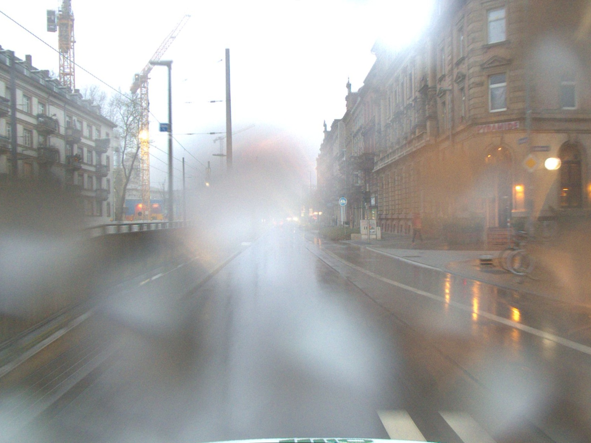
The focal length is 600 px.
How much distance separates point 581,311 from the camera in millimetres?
13182

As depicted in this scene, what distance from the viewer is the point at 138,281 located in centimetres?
983

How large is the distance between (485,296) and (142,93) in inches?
462

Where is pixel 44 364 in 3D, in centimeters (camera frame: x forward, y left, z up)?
(549, 230, -125)

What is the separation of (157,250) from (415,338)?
5658 mm

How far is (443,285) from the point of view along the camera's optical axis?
19003mm

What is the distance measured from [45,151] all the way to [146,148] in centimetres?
5219

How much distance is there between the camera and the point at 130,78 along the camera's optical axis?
45.4 ft

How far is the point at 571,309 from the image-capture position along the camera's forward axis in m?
13.3

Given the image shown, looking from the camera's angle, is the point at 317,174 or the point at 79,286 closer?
the point at 79,286

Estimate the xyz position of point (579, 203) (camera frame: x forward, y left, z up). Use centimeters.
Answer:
(3159, -1504, 89)

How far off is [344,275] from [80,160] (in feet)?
132

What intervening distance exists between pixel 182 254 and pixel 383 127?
49171mm

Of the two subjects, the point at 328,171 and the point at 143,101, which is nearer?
the point at 143,101

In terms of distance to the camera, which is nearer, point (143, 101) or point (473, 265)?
point (143, 101)

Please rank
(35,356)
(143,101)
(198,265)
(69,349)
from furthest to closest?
(198,265) > (143,101) > (69,349) > (35,356)

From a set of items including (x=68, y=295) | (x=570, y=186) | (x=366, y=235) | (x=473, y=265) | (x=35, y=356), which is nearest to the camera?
(x=35, y=356)

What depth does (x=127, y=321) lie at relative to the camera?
26.5ft

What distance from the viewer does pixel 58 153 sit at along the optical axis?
67.1 meters

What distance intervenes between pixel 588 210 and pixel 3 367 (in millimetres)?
31819

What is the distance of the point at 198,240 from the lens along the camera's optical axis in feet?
57.3

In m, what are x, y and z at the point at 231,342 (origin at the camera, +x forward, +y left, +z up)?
(7.42, 0.80, -1.43)

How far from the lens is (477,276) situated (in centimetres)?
1861
